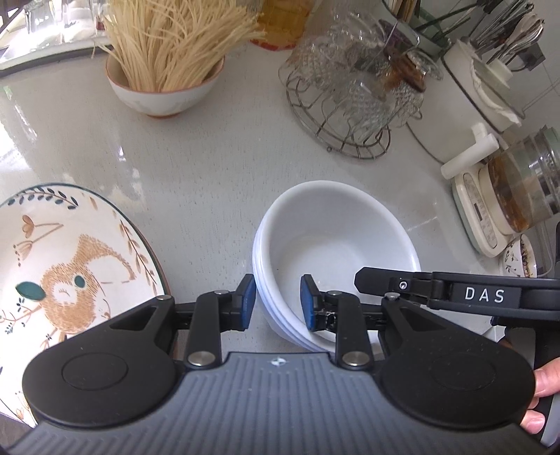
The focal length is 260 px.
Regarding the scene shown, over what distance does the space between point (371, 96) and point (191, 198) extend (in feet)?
0.674

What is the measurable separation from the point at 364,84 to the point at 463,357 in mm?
258

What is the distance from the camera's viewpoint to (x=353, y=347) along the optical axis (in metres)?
0.064

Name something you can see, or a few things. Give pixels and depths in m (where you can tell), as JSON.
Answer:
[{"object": "small patterned dish", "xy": [518, 259]}, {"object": "glass jar", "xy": [507, 206]}, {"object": "rabbit-patterned plate", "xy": [66, 266], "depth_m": 0.141}, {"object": "white pot", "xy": [479, 87], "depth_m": 0.262}]

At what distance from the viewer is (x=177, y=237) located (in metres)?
0.212

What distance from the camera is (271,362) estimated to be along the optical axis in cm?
5.8

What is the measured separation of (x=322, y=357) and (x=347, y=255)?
152 millimetres

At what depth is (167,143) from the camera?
23.9cm

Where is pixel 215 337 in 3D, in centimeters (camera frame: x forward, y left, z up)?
(6.8, 1.9, -3.4)

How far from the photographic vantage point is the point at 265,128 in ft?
0.946

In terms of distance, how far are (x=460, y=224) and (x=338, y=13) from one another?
370 millimetres

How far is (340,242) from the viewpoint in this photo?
0.206 meters

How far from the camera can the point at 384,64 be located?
20.3 cm

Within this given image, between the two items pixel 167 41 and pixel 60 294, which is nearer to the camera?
pixel 60 294

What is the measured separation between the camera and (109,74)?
0.170 m

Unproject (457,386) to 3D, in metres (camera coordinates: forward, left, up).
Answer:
(0.041, -0.042, -0.039)

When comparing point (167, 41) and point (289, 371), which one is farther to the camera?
point (167, 41)

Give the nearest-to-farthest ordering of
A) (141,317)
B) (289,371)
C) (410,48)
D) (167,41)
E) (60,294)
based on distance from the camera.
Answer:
(289,371) < (141,317) < (60,294) < (167,41) < (410,48)
